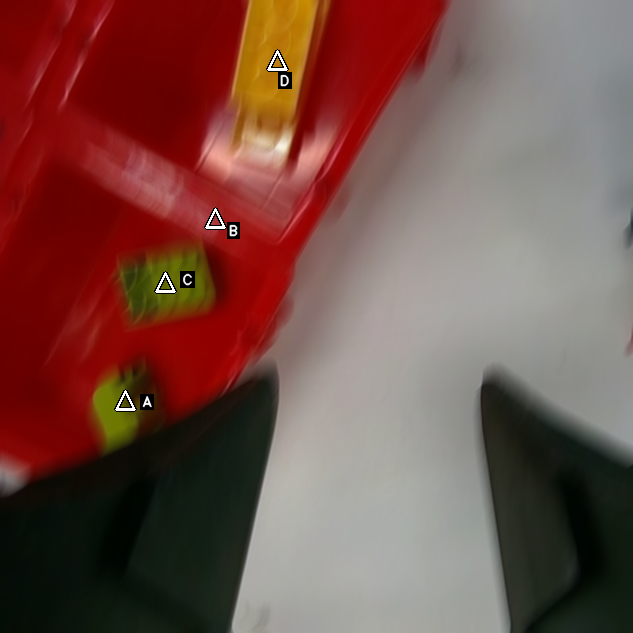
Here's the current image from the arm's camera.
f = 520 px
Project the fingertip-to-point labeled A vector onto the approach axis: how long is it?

approximately 5.8 cm

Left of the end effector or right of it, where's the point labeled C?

left

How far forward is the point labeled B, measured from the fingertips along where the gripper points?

approximately 8.7 cm

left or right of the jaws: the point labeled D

left

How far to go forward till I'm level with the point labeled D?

approximately 17.0 cm

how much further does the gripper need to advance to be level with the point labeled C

approximately 10.7 cm

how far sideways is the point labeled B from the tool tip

6.9 cm to the left

